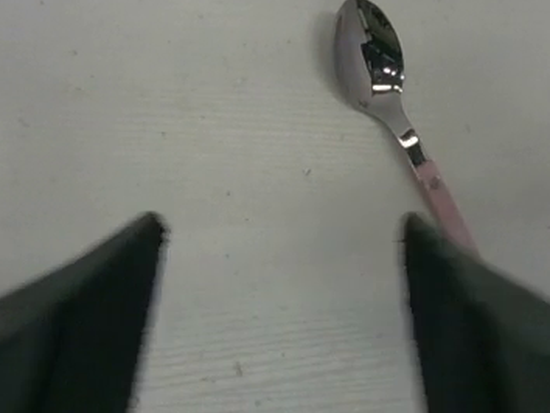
How far is point (538, 177) from where the picture was taken, in inches? Number only. Answer: 14.1
Along the viewing direction, how far away is point (522, 333), in inches? Number only. Answer: 3.0
More than 25 inches between the camera and point (518, 5)? True or false? Answer: False.
Which is the far one, point (521, 249) or point (165, 242)? Answer: point (521, 249)
What is the depth value of point (314, 183), in inches? Number only. Answer: 12.7
How far from the camera would you say point (295, 185) is, in inches? Number only. Answer: 12.6
